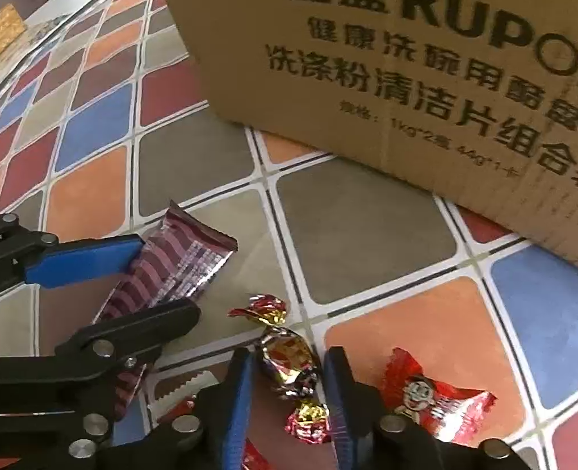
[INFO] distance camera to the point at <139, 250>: 15.1 cm.
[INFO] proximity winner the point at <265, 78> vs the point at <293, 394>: The point at <293, 394>.
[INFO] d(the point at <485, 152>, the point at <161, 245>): 13.5 cm.
